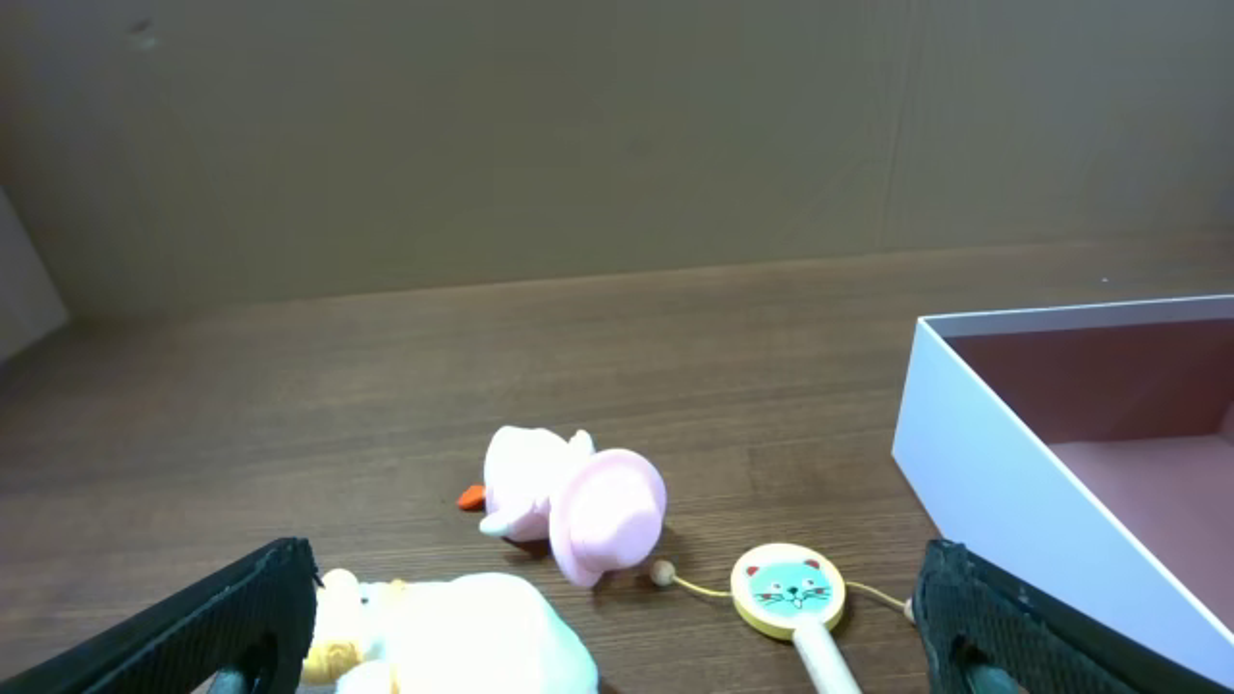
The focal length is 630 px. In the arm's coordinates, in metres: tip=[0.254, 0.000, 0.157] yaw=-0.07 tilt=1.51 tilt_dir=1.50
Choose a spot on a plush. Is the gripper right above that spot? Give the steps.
Plush: at (465, 635)
Going straight down, the gripper lands: below the image
Gap right in the image ~ -0.059 m
Gap up in the image ~ 0.068 m
Image right, in the arm's axes = (cos(yaw), sin(yaw)) = (cos(-0.07), sin(-0.07)) = (0.998, -0.070)
Image up, in the arm's axes = (-sin(yaw), cos(yaw)) = (0.070, 0.998)
Move = gap right * image right + gap up * image up = -0.059 * (0.998, -0.070) + 0.068 * (0.070, 0.998) = (-0.054, 0.072) m
Target = tip + move = (0.254, 0.000) + (-0.054, 0.072) = (0.200, 0.072) m
Distance to move = sqrt((-0.054)**2 + 0.072**2) = 0.090 m
Lined up (within 0.02 m)? 0.090 >= 0.02, so no
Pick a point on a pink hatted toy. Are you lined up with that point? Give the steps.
Pink hatted toy: at (571, 494)
Going straight down, the gripper lands: below the image
Gap right in the image ~ -0.029 m
Gap up in the image ~ 0.144 m
Image right, in the arm's axes = (cos(yaw), sin(yaw)) = (cos(-0.07), sin(-0.07)) = (0.998, -0.070)
Image up, in the arm's axes = (-sin(yaw), cos(yaw)) = (0.070, 0.998)
Move = gap right * image right + gap up * image up = -0.029 * (0.998, -0.070) + 0.144 * (0.070, 0.998) = (-0.019, 0.146) m
Target = tip + move = (0.254, 0.000) + (-0.019, 0.146) = (0.235, 0.146) m
Distance to move = sqrt((-0.019)**2 + 0.146**2) = 0.147 m
Lined up (within 0.02 m)? 0.147 >= 0.02, so no
